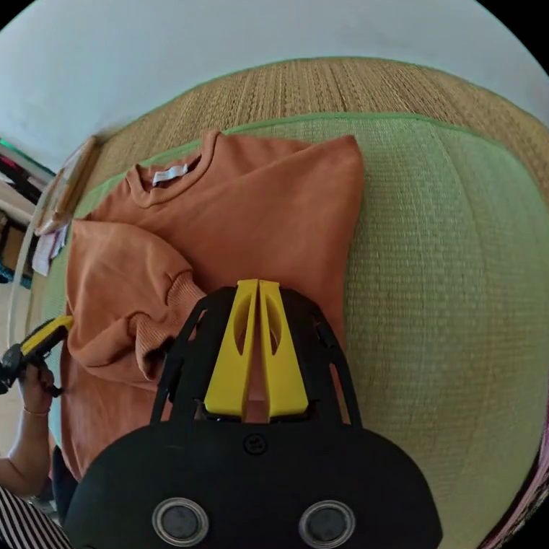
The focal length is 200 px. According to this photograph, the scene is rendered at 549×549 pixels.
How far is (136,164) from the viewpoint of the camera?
0.297 meters

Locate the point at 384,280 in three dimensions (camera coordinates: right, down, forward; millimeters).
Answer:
(100, 5, 169)

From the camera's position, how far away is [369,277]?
0.569 ft

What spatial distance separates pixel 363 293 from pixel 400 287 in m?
0.035

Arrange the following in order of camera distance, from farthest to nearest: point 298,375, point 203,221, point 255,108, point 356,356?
point 255,108 > point 203,221 > point 356,356 > point 298,375

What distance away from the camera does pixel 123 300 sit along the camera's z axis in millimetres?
210

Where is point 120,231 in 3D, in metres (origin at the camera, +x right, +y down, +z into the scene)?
(-0.214, -0.064, 0.229)

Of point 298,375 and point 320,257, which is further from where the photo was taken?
point 320,257

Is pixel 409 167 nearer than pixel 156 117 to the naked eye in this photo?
Yes

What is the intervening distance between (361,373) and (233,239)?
0.575 ft

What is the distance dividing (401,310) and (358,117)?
0.256m

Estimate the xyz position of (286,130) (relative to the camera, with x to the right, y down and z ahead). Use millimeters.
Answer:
(20, -203, 247)

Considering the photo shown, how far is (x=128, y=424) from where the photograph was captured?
0.192m

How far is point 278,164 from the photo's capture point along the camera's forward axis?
0.192 m

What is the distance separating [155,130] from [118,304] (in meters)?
0.428

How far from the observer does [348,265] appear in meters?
0.182

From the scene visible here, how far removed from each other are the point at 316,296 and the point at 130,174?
387 mm

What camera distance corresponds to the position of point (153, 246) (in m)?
0.203

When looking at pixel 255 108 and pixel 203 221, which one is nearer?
pixel 203 221

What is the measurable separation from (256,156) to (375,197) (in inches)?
5.70

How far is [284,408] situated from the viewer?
0.058m

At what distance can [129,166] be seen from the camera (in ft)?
1.164

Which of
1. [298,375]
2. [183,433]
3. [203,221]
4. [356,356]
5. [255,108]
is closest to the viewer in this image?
[183,433]
